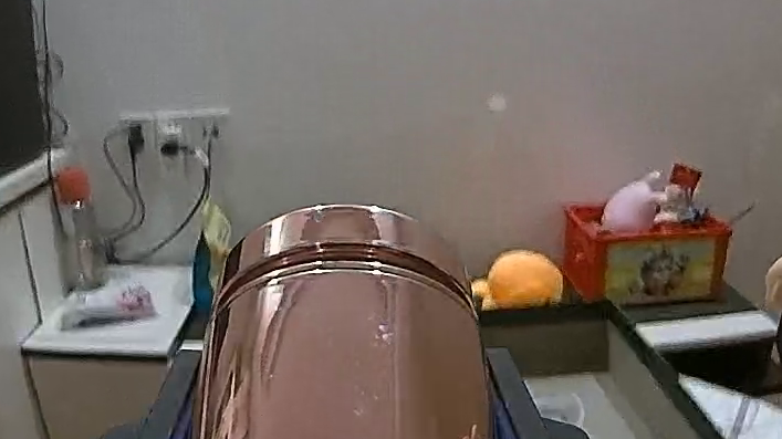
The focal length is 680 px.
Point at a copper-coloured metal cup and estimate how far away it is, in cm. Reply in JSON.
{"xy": [343, 427], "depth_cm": 7.9}
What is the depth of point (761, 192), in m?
1.44
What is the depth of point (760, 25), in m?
1.35
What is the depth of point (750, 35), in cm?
135.3
